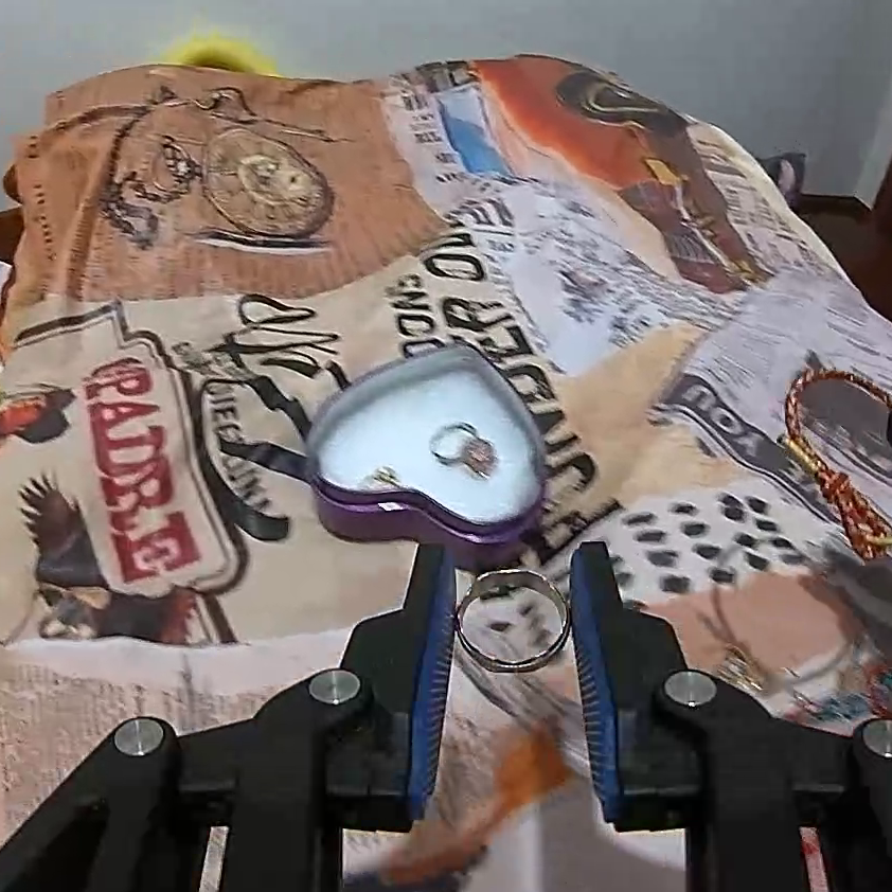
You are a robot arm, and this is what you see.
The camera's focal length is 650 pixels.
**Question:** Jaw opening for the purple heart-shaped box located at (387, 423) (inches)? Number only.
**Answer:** 3.9

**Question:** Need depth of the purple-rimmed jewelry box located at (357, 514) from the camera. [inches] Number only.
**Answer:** 10.0

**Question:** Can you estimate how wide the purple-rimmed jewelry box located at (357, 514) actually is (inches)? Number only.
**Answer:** 3.9

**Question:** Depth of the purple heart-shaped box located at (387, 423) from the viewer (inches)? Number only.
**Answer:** 10.9

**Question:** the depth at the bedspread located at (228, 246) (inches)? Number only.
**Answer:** 18.5

